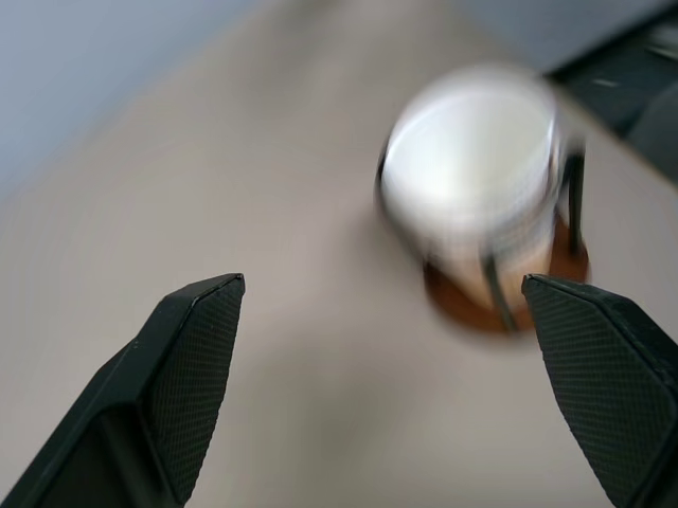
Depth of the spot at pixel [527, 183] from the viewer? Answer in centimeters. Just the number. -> 17.9
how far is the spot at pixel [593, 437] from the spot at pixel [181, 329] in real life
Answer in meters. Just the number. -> 0.076
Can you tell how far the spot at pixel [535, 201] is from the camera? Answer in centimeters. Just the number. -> 18.0
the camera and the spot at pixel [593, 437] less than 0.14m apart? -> yes
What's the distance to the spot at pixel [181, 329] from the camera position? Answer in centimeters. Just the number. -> 6.8
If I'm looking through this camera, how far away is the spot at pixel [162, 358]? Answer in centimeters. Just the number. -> 6.2
